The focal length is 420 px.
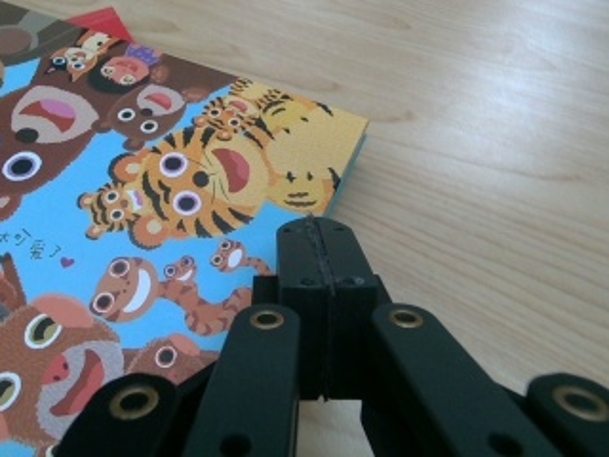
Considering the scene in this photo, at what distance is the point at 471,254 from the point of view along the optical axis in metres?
0.139

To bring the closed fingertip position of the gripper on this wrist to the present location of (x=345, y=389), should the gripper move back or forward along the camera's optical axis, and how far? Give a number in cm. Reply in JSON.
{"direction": "back", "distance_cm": 3.5}

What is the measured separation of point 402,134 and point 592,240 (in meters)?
0.075

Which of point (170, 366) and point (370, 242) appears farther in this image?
point (370, 242)

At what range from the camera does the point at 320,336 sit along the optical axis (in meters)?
0.077

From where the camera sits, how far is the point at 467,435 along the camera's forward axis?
4.8 cm

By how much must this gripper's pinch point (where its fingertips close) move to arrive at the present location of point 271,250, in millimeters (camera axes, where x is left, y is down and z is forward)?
(10, -1, -10)

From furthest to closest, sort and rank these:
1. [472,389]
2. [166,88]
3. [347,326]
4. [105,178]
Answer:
[166,88] > [105,178] > [347,326] > [472,389]

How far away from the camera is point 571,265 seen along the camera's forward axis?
0.140 metres

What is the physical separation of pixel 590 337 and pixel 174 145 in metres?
0.144

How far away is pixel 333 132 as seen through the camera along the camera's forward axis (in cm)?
14.1

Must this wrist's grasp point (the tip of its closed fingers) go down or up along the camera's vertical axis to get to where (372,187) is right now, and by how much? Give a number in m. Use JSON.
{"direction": "up", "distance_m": 0.021}

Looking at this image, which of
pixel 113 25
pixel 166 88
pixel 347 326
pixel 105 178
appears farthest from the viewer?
pixel 113 25

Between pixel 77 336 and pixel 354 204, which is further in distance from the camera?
pixel 354 204

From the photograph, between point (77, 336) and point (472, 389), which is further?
point (77, 336)

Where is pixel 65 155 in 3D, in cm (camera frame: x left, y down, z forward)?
(8.2, -2.5, 13.6)

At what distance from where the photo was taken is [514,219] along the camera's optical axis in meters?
0.148

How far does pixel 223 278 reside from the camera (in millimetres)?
97

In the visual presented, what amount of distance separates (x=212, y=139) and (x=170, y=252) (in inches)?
1.90

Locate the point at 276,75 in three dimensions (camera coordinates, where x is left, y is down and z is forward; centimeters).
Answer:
(1.2, -6.7, 18.0)

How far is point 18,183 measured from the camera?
0.128 metres

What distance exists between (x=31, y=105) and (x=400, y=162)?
139mm

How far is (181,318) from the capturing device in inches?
3.58

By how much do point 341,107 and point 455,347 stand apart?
4.99 inches

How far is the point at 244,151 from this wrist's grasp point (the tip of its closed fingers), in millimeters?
41

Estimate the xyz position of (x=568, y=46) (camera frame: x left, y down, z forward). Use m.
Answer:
(-0.124, -0.086, 0.202)
